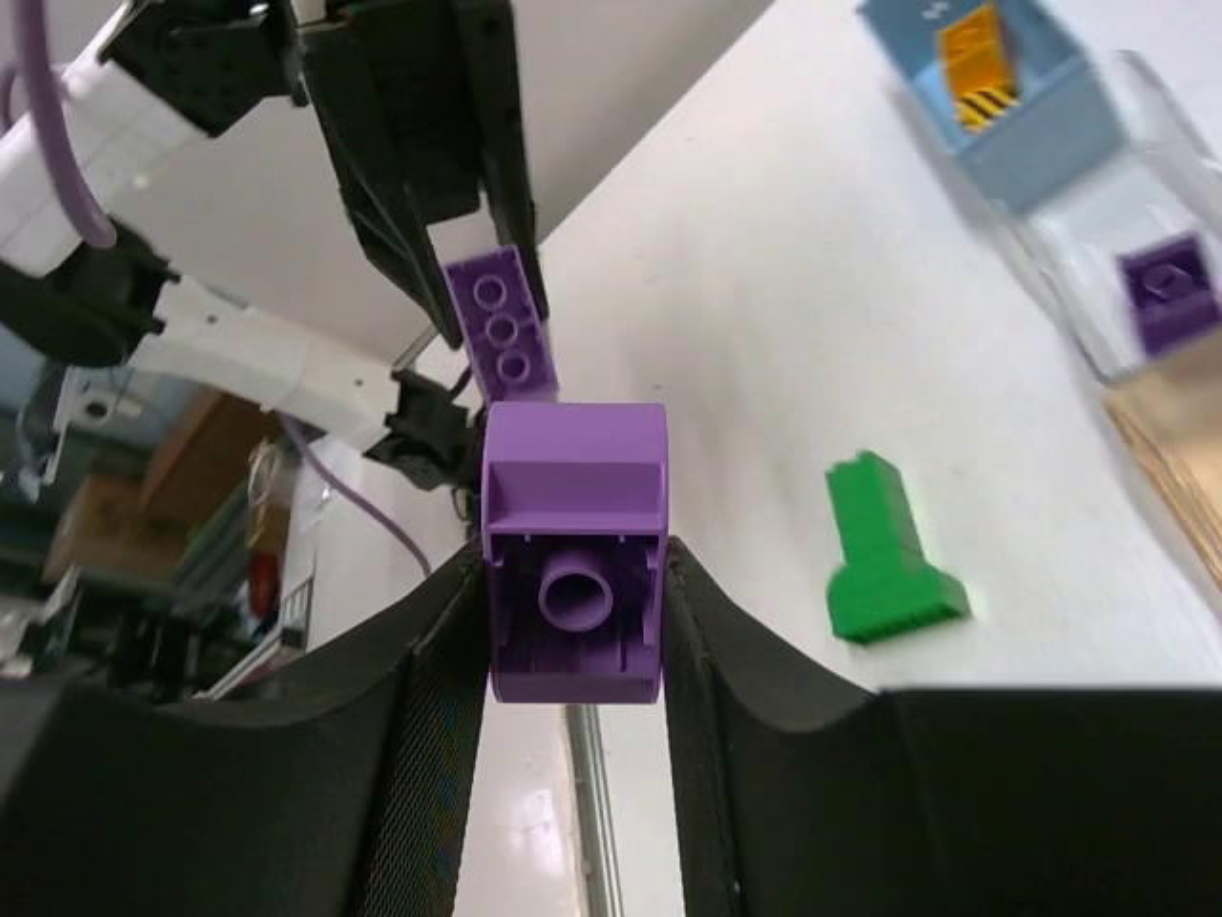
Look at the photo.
So the gripper opens to 2 cm. Is the purple lego at (x=575, y=472) narrow enough for it? (yes/no)
=> No.
The green lego at (x=888, y=591) stays put; if you carried the purple lego at (x=575, y=472) there, would you move it right or left across the image?
=> right
to bring the purple lego at (x=575, y=472) to the blue container at (x=1062, y=128), closer to camera or farther from camera?
=> farther
To place the yellow lego at (x=978, y=67) at the purple lego at (x=575, y=472), which direction across the image would it travel, left or right?
=> left
